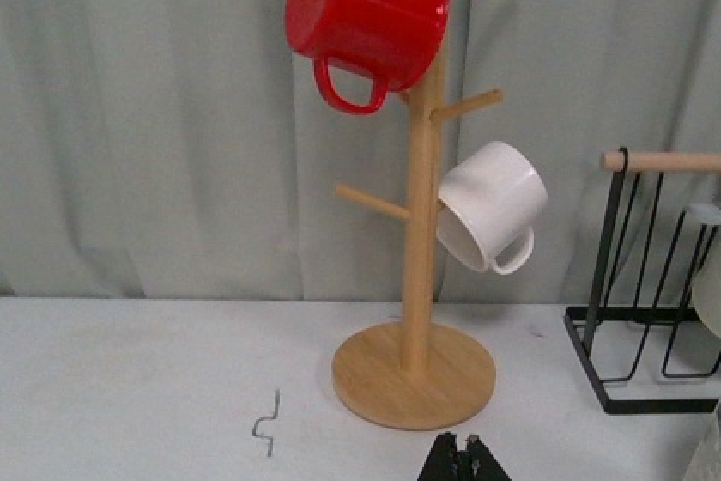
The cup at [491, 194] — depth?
Approximately 46.0 centimetres.
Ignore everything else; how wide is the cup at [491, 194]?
I'd say 7.0 centimetres.
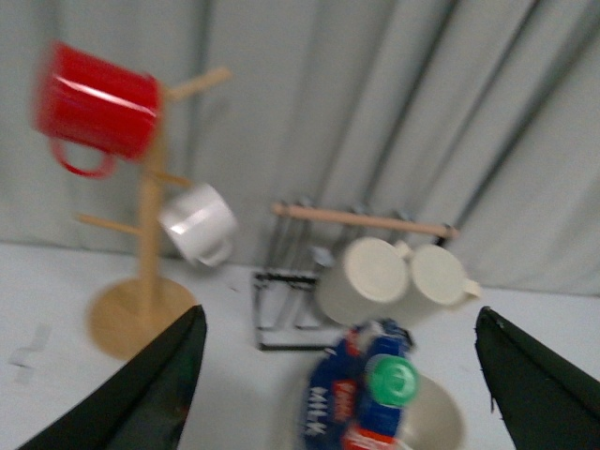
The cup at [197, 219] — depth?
Approximately 38.9 centimetres.
